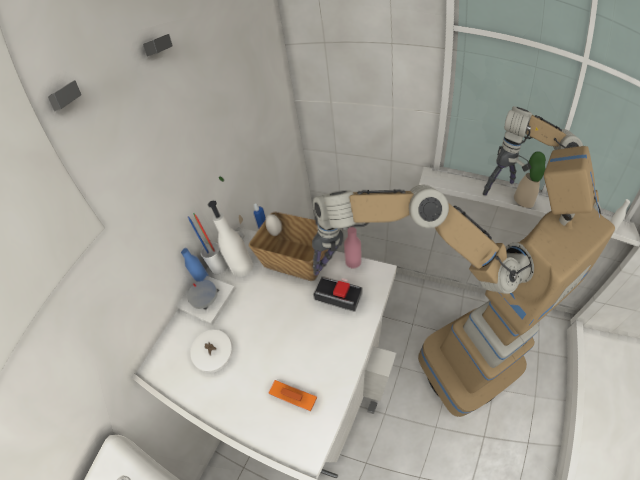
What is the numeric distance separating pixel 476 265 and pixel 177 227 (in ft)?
2.94

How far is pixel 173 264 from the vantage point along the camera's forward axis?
93.0cm

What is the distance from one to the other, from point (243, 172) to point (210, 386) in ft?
2.70

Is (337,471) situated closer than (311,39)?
No

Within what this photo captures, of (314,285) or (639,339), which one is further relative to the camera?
(639,339)

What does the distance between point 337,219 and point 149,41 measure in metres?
0.68

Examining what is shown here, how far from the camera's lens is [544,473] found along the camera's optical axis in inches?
38.54

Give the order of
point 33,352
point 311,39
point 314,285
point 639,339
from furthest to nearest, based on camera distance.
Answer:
point 639,339 → point 311,39 → point 314,285 → point 33,352

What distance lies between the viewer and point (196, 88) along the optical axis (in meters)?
0.83

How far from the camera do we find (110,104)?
57.3 centimetres

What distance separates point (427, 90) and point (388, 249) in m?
1.10

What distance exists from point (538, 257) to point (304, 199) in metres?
1.38

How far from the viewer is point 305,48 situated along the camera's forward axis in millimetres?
1178

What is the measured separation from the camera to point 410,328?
5.843ft

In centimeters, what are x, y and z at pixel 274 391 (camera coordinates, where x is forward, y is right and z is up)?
(75.2, -12.6, -41.9)

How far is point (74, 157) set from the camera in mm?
524

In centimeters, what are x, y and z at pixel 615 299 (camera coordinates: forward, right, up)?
(115.2, 177.4, -35.7)

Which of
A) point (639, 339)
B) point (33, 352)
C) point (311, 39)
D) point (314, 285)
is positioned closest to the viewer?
point (33, 352)

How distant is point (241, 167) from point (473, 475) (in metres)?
1.92

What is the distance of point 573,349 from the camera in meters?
1.34

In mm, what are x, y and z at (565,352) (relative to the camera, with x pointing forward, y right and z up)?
(1438, 1645, -754)

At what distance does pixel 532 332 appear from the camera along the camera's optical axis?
1.03m

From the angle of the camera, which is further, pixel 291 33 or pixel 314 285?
pixel 291 33
